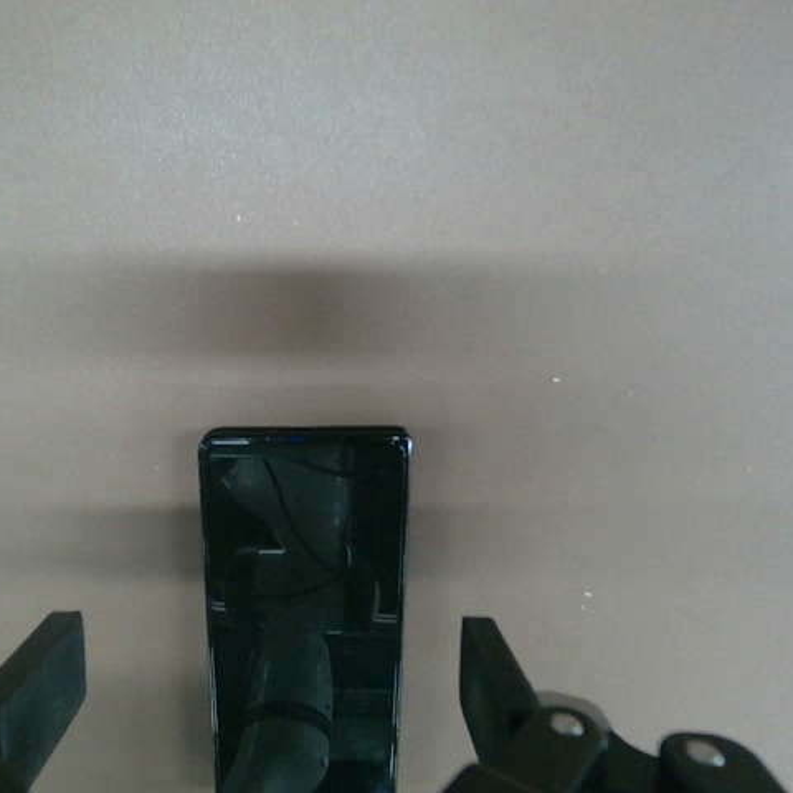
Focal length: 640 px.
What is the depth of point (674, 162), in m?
0.197
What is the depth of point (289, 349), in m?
0.211
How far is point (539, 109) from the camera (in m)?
0.192
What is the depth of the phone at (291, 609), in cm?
22.6
